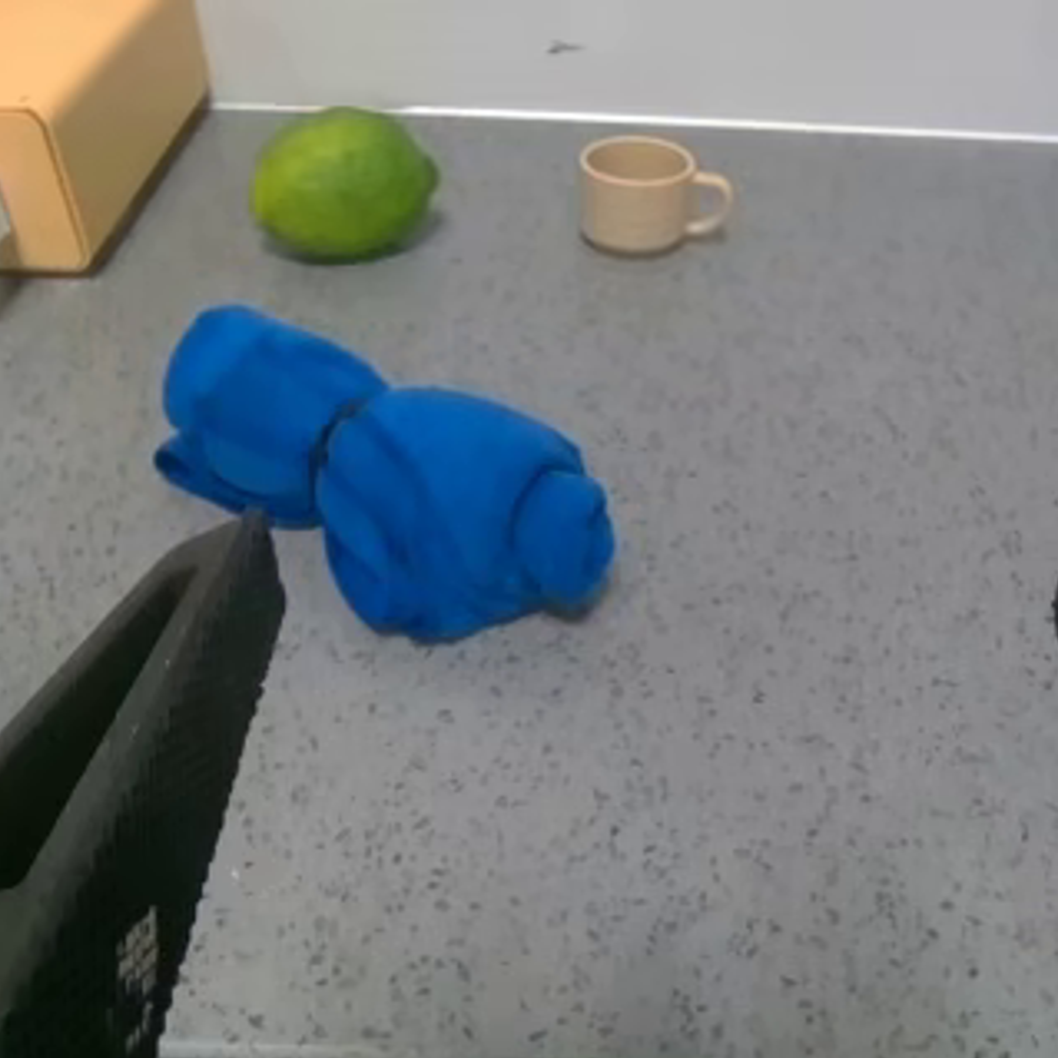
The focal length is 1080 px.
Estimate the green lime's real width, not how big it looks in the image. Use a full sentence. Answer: From the image, the width of the green lime is estimated at 8.2 cm.
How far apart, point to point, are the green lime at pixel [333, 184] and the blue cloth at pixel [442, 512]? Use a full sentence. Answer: The estimated distance from the blue cloth at pixel [442, 512] to the green lime at pixel [333, 184] is 23.1 cm.
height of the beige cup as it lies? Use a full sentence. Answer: The beige cup rises 3.5 cm from the countertop.
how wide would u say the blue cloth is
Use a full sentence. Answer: For the blue cloth, the width is 6.8 cm.
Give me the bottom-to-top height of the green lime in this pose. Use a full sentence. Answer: The green lime stands 5.7 cm high.
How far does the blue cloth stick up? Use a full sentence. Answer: In this pose, the height of the blue cloth is 5.2 cm.
